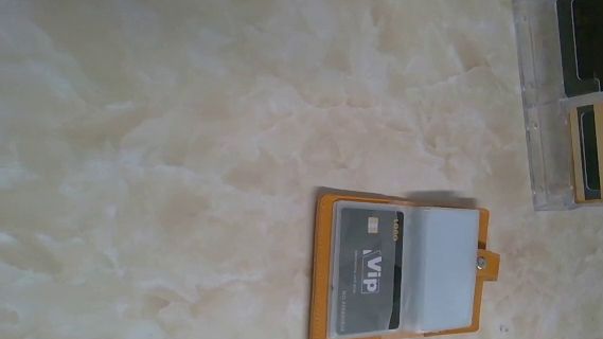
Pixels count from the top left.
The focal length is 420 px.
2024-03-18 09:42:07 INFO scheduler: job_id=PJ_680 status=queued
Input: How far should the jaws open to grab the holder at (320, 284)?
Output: For the holder at (320, 284), the width is 10.3 cm.
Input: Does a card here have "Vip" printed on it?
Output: Yes, a dark grey card has "Vip" printed on it.
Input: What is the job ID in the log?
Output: PJ_680
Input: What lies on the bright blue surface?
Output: The surface is beige and marbled, not blue.
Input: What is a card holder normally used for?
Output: It is used to store and carry cards.
